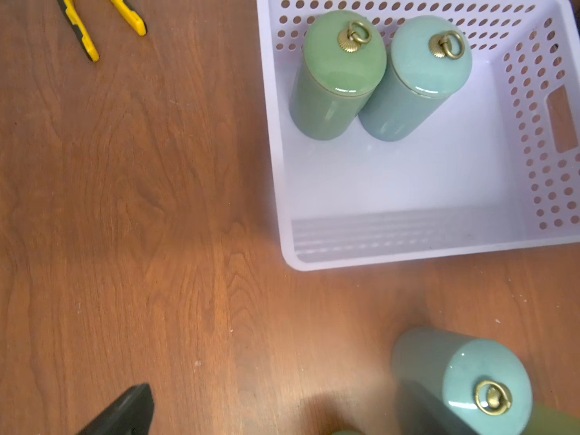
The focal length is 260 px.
How much jaw opening does the blue-grey tea canister at (x=429, y=64) require? Tell me briefly. The blue-grey tea canister at (x=429, y=64): about 6 centimeters.
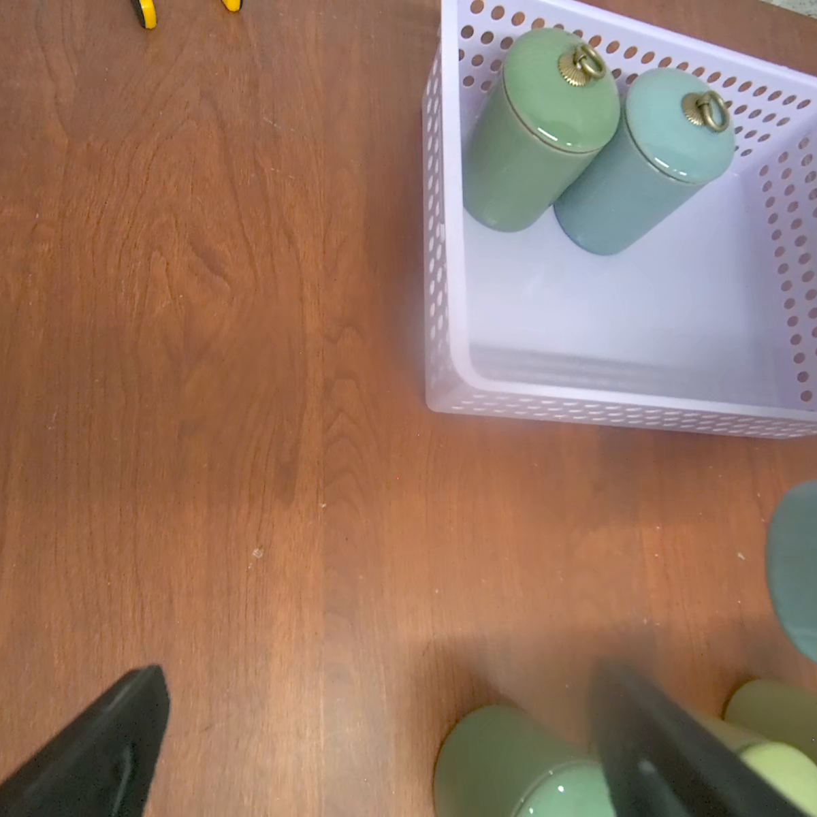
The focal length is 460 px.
How much jaw opening does the green canister at (x=548, y=120) require? Tell me briefly. The green canister at (x=548, y=120): about 7 centimeters.
